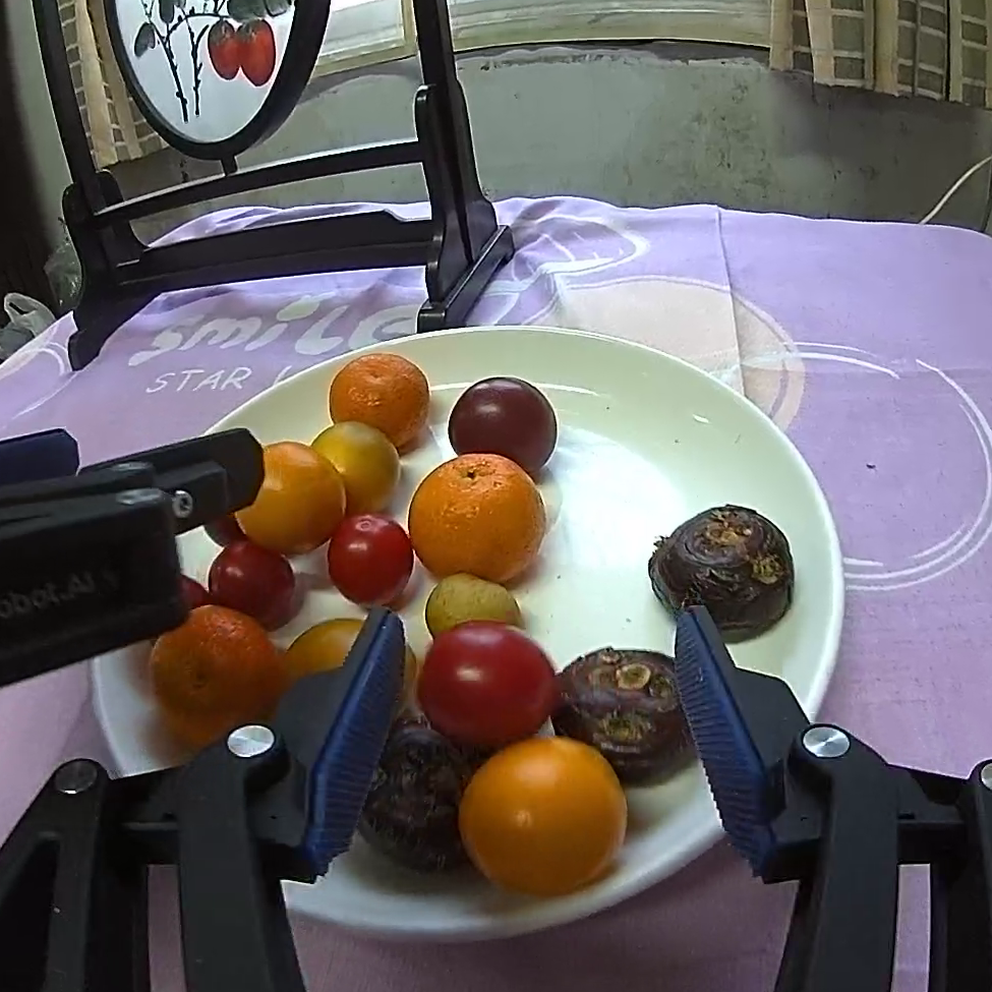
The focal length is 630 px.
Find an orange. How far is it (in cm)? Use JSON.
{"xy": [478, 510], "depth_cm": 19.4}
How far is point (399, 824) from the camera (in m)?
0.13
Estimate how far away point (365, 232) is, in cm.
38.8
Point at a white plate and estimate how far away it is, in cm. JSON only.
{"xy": [653, 446], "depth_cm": 25.0}
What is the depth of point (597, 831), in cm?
11.0
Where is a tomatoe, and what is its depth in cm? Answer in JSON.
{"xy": [371, 551], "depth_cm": 19.3}
